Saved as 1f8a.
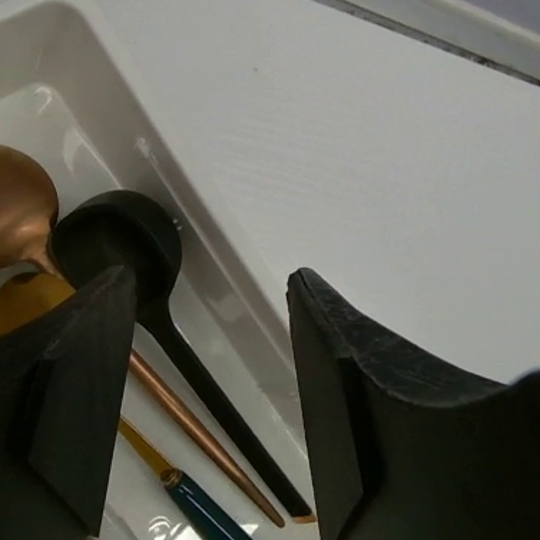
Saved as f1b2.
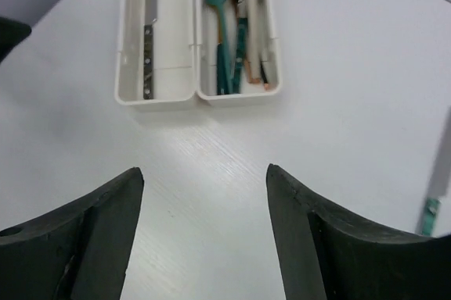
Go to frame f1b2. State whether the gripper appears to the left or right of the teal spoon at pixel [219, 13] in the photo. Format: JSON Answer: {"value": "left"}
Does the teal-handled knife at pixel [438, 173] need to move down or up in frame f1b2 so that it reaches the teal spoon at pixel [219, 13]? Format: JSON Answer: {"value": "up"}
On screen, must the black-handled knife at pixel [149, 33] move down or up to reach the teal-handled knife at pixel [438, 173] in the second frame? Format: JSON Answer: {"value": "down"}
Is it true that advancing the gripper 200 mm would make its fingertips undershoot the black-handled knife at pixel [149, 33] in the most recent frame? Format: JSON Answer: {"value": true}
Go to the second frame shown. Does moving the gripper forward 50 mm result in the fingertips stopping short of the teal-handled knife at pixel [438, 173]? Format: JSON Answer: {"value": true}
